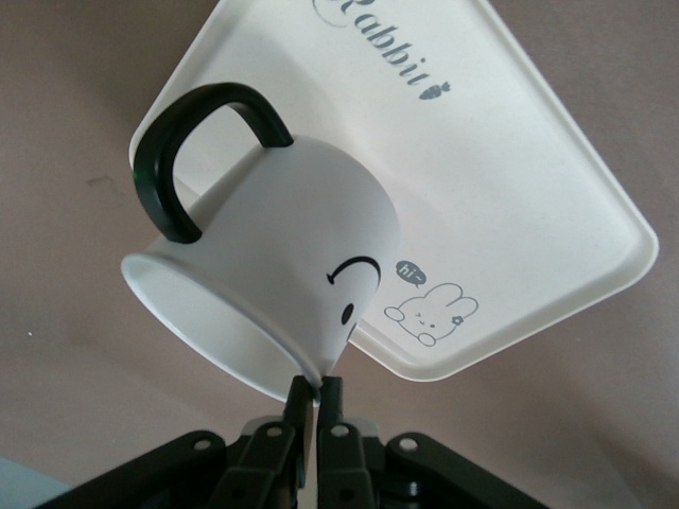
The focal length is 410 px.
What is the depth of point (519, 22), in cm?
20.8
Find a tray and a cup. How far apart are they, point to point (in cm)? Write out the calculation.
Tray: pixel (524, 232), depth ≈ 27.8 cm
Cup: pixel (262, 276), depth ≈ 13.2 cm
Difference in the image plane ≈ 15.1 cm
Depth difference = 27.8 - 13.2 = 14.6 cm
Distance = sqrt(difference in the image plane^2 + depth difference^2) = sqrt(15.1^2 + 14.6^2) = 21.0 cm
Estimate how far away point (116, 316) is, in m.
0.367
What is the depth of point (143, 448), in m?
0.508
